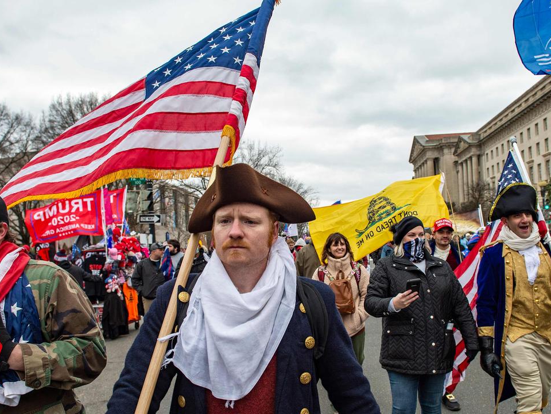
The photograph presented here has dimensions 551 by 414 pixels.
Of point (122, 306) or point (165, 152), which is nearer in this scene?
point (165, 152)

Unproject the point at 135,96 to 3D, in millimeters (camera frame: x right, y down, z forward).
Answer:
(-1203, -946, 4248)

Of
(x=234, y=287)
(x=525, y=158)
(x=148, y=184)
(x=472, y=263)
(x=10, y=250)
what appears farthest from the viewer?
(x=525, y=158)

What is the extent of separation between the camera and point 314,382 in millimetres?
2083

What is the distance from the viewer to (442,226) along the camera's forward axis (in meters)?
6.84

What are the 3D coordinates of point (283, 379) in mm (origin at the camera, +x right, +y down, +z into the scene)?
(32, 699, 2004)

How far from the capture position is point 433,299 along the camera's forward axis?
4.18 meters

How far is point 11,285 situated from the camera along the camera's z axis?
8.40ft

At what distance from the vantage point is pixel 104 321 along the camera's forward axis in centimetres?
1084

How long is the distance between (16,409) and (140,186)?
56.6 feet

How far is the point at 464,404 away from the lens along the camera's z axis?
561 centimetres

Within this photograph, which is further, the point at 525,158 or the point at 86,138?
the point at 525,158

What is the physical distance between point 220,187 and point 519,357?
3250 mm

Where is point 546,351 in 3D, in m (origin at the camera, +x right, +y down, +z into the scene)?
(2.28, 1.21, 4.13)

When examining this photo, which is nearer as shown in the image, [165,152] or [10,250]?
[10,250]

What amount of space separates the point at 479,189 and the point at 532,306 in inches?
2929

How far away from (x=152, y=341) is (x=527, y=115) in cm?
8356

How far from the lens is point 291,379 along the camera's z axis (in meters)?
2.01

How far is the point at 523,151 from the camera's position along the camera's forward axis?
7738 centimetres

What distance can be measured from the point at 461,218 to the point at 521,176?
820cm

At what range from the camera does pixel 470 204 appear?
70183mm

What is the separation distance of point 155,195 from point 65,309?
3101 cm

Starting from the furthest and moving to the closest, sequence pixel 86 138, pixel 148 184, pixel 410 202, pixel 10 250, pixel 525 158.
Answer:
pixel 525 158 > pixel 148 184 > pixel 410 202 > pixel 86 138 > pixel 10 250
